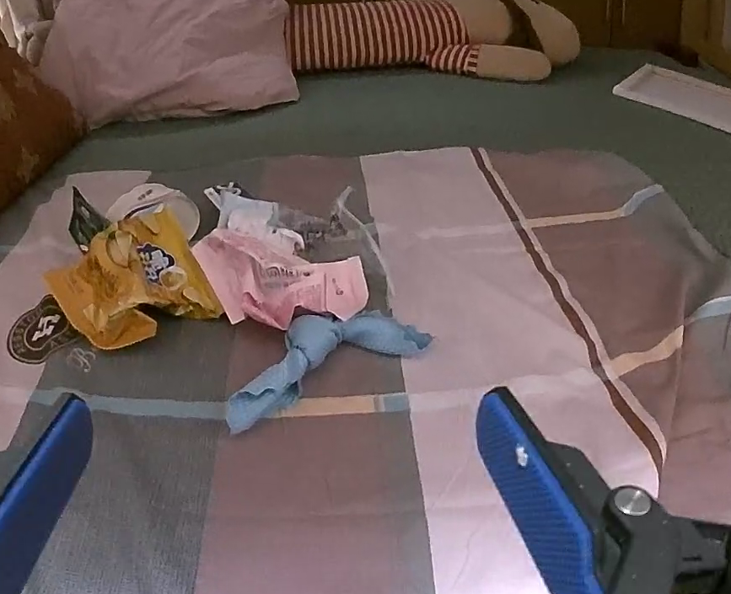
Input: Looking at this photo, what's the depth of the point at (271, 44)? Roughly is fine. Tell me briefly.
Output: Approximately 89 cm.
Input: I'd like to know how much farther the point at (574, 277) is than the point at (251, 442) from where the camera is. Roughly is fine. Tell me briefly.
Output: Roughly 13 cm.
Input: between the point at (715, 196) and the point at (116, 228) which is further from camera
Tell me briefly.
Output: That would be the point at (715, 196).
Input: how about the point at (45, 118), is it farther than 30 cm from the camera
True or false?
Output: true
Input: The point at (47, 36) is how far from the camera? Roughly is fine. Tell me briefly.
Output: Approximately 74 cm.
